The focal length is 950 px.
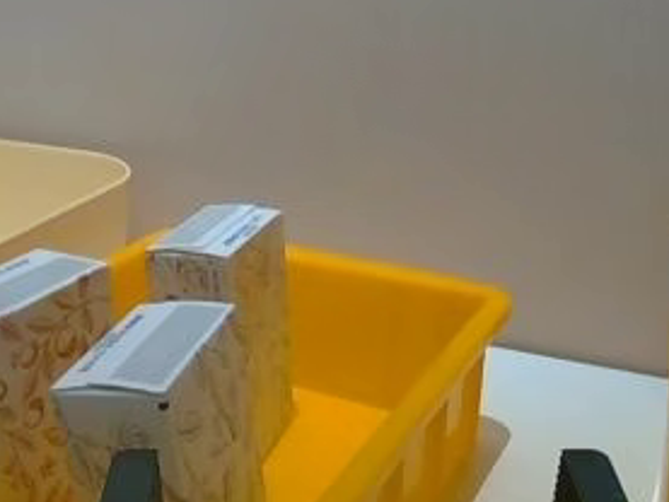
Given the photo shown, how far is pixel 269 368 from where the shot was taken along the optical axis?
398 millimetres

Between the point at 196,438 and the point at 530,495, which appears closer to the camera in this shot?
the point at 196,438

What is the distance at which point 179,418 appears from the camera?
25.6 cm

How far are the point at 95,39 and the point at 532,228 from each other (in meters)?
0.27

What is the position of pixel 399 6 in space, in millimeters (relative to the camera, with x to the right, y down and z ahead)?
(33, -124, 488)

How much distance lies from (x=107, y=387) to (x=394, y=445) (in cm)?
9.5

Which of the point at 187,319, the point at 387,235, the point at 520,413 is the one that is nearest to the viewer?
the point at 187,319

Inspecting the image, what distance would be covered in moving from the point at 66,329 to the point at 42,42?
1.005 feet

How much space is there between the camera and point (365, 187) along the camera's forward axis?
527mm

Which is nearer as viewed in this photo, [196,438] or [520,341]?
[196,438]

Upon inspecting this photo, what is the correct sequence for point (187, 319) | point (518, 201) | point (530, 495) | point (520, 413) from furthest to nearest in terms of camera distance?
point (518, 201) → point (520, 413) → point (530, 495) → point (187, 319)

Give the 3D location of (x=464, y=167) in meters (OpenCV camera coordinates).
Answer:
(0.068, -0.043, 0.503)

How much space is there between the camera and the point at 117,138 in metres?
0.58

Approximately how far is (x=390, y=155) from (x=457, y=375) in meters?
0.20

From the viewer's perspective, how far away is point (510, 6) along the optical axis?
469mm

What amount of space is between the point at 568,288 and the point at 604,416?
7.6 centimetres

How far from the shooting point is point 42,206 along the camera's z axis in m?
0.59

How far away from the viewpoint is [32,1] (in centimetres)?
56.6

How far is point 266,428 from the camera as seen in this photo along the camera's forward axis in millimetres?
402

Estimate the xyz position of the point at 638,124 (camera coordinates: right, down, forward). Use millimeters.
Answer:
(147, -61, 466)

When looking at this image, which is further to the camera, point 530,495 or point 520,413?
point 520,413

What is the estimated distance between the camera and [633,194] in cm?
47.8

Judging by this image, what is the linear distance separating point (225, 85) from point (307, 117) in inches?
2.04
